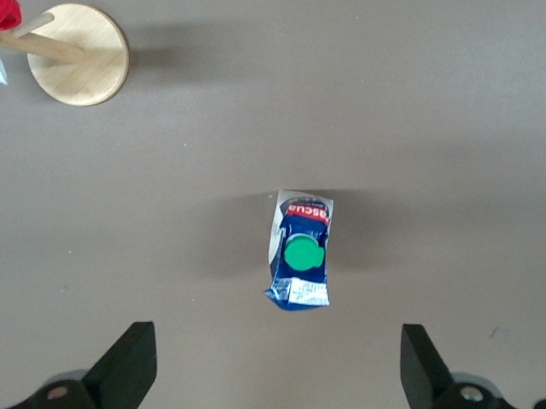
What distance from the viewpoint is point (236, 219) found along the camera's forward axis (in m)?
0.582

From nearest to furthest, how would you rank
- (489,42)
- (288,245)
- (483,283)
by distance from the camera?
1. (288,245)
2. (489,42)
3. (483,283)

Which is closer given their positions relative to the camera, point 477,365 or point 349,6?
point 349,6

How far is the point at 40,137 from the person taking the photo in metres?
0.579

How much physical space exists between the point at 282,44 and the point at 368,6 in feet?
0.388

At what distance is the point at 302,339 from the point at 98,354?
306mm

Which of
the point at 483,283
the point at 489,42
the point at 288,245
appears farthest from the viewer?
the point at 483,283

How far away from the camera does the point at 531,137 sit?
0.526 metres

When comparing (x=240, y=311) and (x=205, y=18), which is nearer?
(x=205, y=18)

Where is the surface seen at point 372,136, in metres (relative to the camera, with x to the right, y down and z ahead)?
(0.132, -0.090, 0.543)

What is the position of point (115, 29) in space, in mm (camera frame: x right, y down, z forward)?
(-197, -220, 529)

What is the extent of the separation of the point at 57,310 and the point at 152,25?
16.83 inches

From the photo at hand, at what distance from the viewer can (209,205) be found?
581mm

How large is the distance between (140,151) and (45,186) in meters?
0.143

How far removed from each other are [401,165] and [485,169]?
114mm

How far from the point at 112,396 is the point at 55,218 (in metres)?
0.545

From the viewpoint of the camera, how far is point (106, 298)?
0.623 m

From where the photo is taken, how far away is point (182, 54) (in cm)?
54.0

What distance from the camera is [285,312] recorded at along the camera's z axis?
0.608m

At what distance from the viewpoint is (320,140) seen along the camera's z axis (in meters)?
0.549

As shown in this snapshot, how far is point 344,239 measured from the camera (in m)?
0.576

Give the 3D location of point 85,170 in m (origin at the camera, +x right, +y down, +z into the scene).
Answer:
(-0.254, -0.047, 0.584)

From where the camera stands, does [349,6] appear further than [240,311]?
No
